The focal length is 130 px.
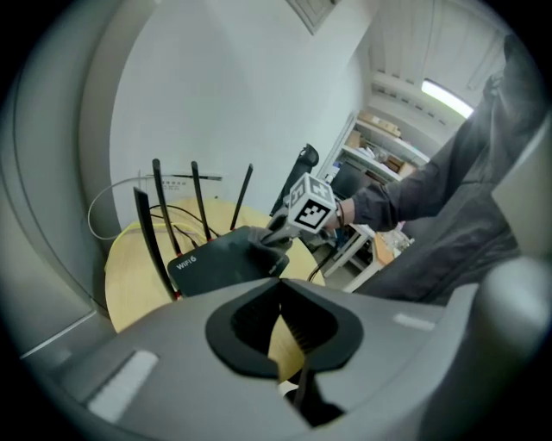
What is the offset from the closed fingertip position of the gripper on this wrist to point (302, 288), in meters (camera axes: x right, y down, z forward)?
(0.010, -0.004, -0.025)

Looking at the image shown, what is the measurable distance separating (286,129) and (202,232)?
64.3cm

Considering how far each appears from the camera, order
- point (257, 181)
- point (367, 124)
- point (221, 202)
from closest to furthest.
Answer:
point (221, 202) < point (257, 181) < point (367, 124)

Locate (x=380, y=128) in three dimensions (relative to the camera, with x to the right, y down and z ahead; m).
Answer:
(1.262, -1.113, 1.148)

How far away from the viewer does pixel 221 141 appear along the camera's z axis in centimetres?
41.6

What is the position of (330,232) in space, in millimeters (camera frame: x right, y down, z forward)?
(125, 30, 293)

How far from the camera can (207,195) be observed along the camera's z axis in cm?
49.6

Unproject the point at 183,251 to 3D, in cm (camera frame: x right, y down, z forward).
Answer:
(-22.8, 7.9, 26.9)

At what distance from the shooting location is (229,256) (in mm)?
275

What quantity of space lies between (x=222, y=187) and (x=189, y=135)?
25.6cm

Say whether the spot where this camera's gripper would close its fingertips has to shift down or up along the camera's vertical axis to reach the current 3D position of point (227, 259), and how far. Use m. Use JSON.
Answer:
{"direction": "down", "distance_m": 0.034}

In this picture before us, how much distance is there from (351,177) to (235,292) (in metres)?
1.730

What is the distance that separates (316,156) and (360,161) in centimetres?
108.1

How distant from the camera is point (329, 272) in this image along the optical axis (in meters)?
1.549

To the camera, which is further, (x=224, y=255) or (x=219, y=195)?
(x=219, y=195)

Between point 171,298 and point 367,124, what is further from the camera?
point 367,124

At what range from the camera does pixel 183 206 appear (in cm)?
39.3

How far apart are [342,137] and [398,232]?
4.117 feet

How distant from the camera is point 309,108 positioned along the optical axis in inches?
24.57

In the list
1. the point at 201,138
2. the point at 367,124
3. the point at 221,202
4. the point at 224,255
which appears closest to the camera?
the point at 224,255

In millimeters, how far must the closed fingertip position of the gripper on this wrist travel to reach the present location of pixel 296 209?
135

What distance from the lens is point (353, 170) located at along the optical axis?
1.404 meters

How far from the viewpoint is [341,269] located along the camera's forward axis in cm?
182.8

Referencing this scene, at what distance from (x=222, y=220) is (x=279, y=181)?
0.520 meters

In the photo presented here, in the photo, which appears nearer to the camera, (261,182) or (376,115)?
(261,182)

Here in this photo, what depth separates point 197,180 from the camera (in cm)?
18.8

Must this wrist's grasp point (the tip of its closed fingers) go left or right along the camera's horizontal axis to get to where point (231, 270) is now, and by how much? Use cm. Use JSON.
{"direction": "left", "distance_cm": 10.2}
